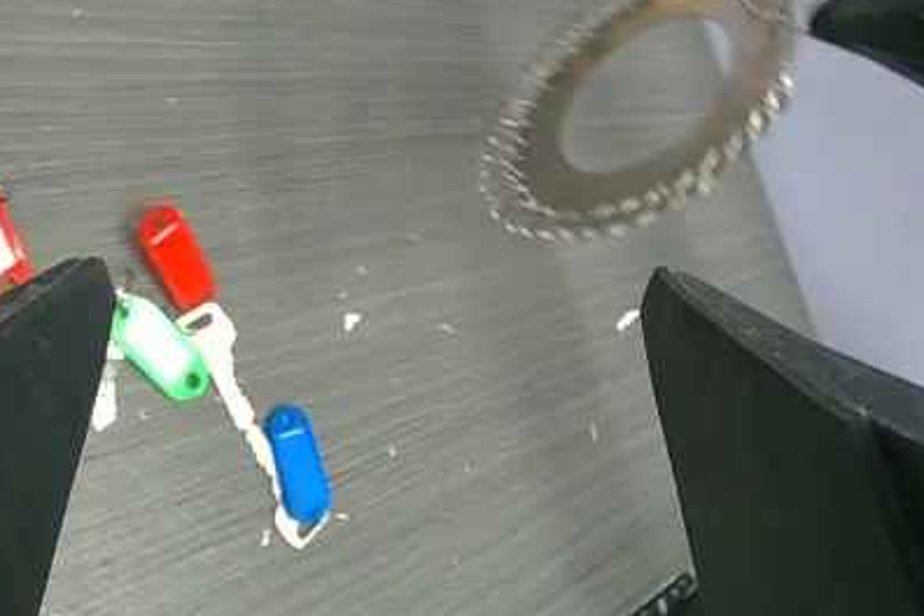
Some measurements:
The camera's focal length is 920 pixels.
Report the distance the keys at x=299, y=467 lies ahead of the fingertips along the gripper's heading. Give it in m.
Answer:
~0.066 m.
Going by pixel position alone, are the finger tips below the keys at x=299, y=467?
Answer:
No.
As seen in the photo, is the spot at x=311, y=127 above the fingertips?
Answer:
Yes.
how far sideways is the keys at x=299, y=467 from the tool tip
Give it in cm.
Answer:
Left 3.4 cm.
